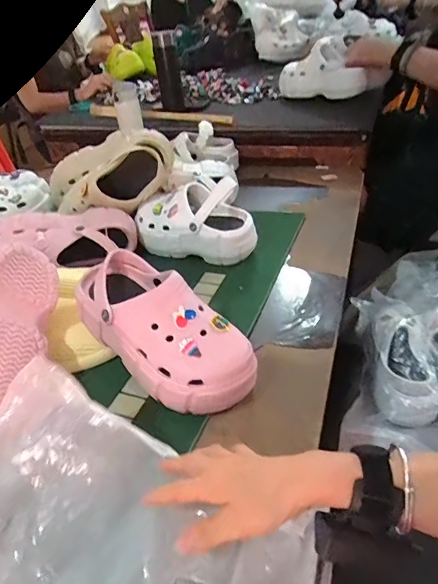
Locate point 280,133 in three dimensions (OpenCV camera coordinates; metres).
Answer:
(0.157, -0.402, 1.072)

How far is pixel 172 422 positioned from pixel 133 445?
7.8 centimetres

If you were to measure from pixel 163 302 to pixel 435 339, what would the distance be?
530 millimetres

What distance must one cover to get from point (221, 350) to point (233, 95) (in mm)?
1061

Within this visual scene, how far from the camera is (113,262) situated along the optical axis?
59.1 cm

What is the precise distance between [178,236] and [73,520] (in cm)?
48.5

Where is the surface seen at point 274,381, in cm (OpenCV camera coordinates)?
(6.9, 11.2, 54.0)

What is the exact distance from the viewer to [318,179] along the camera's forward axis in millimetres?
1095

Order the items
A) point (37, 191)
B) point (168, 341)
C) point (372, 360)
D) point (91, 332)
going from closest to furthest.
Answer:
point (168, 341), point (91, 332), point (372, 360), point (37, 191)

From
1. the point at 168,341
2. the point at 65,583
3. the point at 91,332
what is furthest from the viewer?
the point at 91,332

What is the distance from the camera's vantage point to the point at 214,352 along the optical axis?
482 millimetres

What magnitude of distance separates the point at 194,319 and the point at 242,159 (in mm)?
795

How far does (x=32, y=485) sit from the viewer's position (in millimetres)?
386

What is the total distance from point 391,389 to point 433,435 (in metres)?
0.094

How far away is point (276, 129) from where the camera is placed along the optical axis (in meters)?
1.080

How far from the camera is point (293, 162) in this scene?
1.123 m

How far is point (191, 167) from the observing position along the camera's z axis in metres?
0.904

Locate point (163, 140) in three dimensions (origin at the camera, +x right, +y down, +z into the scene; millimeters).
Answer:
(-105, -283, 788)

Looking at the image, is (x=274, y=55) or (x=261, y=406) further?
(x=274, y=55)

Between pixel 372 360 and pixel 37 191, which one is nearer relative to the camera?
pixel 372 360

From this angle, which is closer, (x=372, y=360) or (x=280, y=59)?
(x=372, y=360)

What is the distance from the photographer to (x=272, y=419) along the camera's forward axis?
50.5cm

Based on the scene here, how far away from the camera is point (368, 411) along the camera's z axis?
741mm
